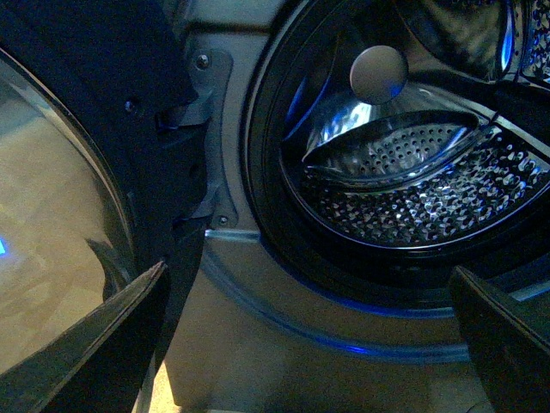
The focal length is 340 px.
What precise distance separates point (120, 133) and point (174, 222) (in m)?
0.10

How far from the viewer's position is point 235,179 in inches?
12.50

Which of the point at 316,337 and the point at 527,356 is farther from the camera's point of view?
the point at 316,337

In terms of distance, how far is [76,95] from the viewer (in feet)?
0.55

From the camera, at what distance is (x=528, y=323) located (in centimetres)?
7.2

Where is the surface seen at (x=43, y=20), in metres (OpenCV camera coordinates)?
(-0.100, -0.083, 0.147)

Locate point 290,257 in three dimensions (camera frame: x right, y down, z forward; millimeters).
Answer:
(16, 49, 366)

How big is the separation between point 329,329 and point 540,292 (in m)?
0.24

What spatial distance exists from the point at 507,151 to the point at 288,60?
1.873ft

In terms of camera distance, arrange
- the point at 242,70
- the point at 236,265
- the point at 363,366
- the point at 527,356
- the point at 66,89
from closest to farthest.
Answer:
the point at 527,356 < the point at 66,89 < the point at 242,70 < the point at 236,265 < the point at 363,366

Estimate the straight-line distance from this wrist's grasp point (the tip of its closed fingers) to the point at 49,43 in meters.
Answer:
0.15

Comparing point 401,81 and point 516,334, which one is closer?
point 516,334

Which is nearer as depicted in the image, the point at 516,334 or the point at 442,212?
the point at 516,334

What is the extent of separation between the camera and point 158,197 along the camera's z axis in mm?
241

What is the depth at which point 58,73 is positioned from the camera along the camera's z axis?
157mm

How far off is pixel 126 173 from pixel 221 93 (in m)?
0.11

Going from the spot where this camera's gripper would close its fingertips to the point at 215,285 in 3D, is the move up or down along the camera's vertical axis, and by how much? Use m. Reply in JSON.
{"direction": "down", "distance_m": 0.062}

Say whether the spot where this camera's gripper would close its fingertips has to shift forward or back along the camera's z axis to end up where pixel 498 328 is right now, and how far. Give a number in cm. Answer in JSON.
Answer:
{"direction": "back", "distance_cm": 2.3}

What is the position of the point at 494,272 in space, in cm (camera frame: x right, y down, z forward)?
(26.2, 7.2, 40.5)

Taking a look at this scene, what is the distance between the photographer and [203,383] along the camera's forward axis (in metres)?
0.48

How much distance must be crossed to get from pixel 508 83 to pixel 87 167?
0.74m

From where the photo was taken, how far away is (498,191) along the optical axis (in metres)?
0.62

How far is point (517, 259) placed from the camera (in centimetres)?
40.1

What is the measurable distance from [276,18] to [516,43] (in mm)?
588

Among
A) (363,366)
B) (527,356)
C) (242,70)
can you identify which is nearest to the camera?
(527,356)

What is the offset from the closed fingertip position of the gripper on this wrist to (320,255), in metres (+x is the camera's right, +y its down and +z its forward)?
(0.039, 0.030, 0.273)

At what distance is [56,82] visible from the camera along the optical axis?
0.514 ft
